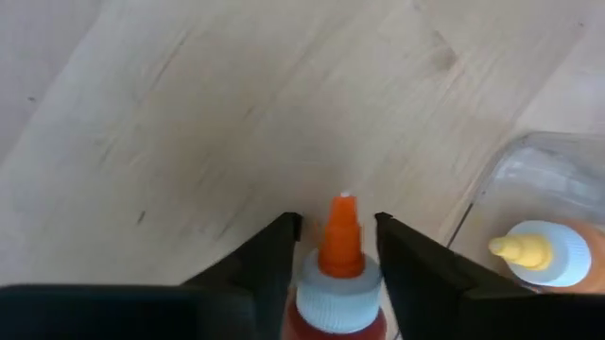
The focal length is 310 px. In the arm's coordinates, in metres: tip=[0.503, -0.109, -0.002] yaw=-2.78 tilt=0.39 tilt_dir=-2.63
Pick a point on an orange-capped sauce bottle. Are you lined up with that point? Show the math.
Orange-capped sauce bottle: pixel (337, 278)
Spot straight below the gripper: (333, 226)
Offset right in the image: about -0.009 m
Offset up in the image: about -0.005 m
Image right, in the arm's axes = (cos(yaw), sin(yaw)) = (cos(-2.78), sin(-2.78)) = (-0.935, -0.354)
Image up, in the arm's axes = (-sin(yaw), cos(yaw)) = (0.354, -0.935)
Move = offset right * image right + offset up * image up = -0.009 * (-0.935, -0.354) + (-0.005) * (0.354, -0.935) = (0.007, 0.008) m
Goal = tip + move = (0.503, -0.109) + (0.007, 0.008) = (0.510, -0.101) m
Distance to move = sqrt(0.007^2 + 0.008^2) = 0.011 m
Lined up (within 0.02 m)? 0.011 < 0.02, so yes
